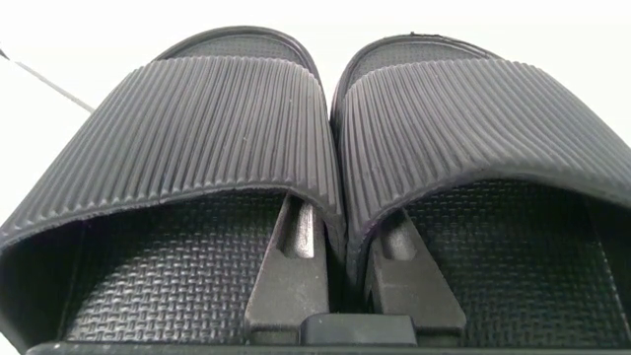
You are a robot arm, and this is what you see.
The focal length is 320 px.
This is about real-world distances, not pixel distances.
A straight line from the spot at column 171, row 17 to the spot at column 162, row 41 would be 3 centimetres long.
From the viewpoint of this photo, the spot at column 171, row 17 is 34 centimetres away.
Relative to the camera, the spot at column 126, row 23 sits at a depth of 37 centimetres.
Looking through the camera, the spot at column 162, row 41 is about 36 centimetres away.
